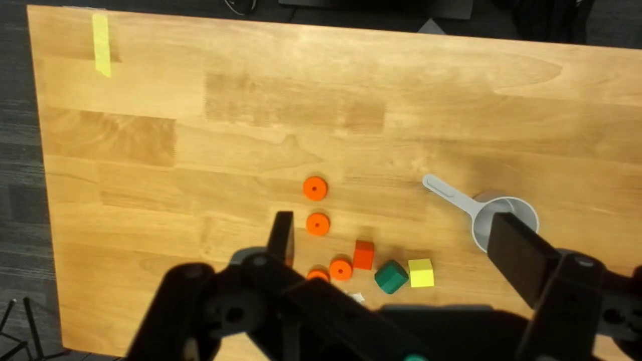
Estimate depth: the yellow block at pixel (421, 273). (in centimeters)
55.3
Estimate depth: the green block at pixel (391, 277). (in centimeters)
54.9
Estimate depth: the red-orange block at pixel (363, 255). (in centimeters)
55.3
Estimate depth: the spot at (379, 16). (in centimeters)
121.3
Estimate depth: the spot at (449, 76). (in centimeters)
51.2
